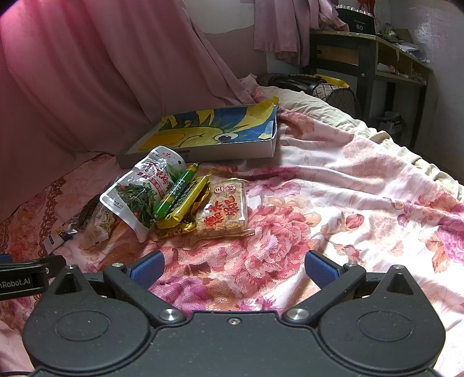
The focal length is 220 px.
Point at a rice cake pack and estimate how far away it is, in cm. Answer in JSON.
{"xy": [223, 211], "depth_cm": 29.9}
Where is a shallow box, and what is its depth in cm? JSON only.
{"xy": [232, 150], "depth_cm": 38.1}
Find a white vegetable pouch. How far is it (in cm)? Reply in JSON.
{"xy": [144, 188], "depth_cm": 28.1}
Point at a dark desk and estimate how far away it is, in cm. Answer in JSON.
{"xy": [362, 58], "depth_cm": 55.8}
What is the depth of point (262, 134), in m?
0.443
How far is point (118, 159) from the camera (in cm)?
43.9
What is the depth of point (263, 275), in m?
0.236
